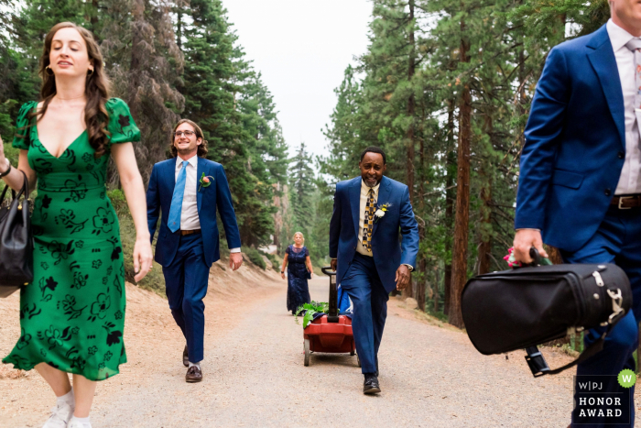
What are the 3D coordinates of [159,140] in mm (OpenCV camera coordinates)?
(-6610, -3013, 23250)

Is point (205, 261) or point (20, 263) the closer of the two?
point (20, 263)

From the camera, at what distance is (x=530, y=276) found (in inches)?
105

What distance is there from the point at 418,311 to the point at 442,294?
3059 centimetres

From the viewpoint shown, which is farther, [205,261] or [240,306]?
[240,306]

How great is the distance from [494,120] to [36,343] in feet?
61.3

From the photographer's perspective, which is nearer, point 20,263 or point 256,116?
point 20,263

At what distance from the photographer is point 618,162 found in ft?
9.28

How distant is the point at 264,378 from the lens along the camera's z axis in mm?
6242

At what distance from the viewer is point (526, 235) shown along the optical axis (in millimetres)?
2949

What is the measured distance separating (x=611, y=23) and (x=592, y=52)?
219mm

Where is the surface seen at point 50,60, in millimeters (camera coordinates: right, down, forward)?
(-1665, -950, 3490)

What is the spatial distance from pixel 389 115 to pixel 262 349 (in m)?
16.5

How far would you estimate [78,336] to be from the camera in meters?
3.37

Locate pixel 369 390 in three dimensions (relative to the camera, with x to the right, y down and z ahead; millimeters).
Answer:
(480, 1732, 5539)

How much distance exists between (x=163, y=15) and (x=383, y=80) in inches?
383

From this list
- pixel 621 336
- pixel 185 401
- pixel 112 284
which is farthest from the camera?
pixel 185 401

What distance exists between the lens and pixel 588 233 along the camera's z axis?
2.85m

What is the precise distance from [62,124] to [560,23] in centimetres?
814

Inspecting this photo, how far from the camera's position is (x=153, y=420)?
4434mm

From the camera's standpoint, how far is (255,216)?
1410 inches

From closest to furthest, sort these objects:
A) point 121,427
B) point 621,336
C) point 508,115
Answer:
1. point 621,336
2. point 121,427
3. point 508,115

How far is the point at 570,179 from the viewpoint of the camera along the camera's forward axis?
9.82ft
